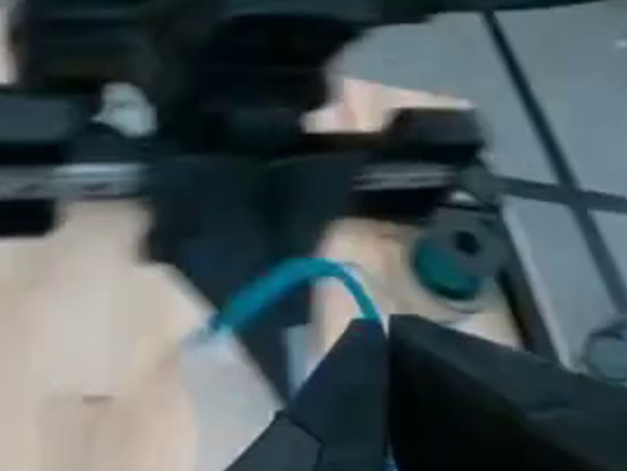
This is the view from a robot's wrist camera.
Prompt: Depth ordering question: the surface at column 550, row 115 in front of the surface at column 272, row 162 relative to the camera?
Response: Nope.

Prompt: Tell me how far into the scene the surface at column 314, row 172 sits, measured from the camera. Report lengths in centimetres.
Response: 24.4 centimeters.

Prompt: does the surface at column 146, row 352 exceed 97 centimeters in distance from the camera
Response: Nope.

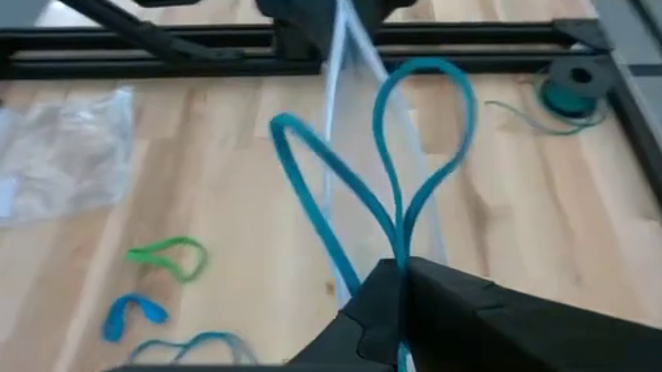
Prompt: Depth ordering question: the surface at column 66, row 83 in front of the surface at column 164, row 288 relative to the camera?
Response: Nope.

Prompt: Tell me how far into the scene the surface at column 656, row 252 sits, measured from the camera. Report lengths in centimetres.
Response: 36.3 centimeters.

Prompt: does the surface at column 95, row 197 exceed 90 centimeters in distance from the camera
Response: Nope.

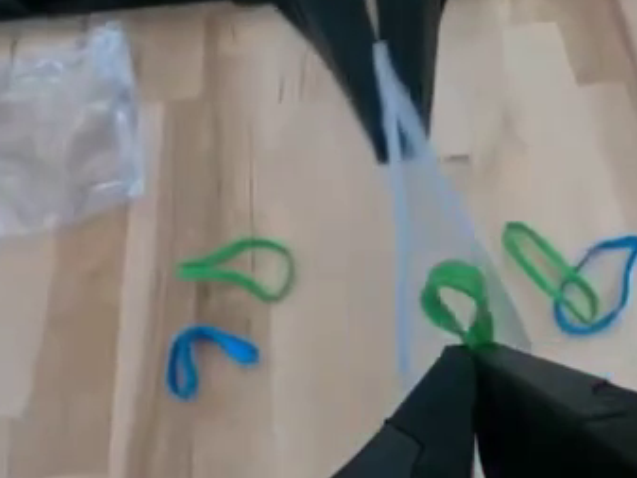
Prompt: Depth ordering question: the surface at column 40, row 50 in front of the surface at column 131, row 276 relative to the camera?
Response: Nope.

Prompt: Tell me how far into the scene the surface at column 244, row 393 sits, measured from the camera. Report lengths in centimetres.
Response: 34.0 centimeters.

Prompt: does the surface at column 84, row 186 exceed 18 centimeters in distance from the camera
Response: Yep.

